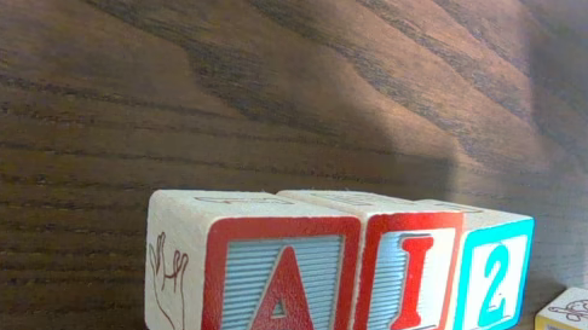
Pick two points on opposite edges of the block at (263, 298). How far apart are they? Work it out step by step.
Physical size ≈ 3.8 cm
Endpoints: (145, 296), (349, 301)
Size in the image = sqrt((349 - 145)^2 + (301 - 296)^2) = 204 px
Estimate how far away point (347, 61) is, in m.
0.098
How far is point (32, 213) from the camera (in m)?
0.070
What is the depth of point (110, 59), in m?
0.072
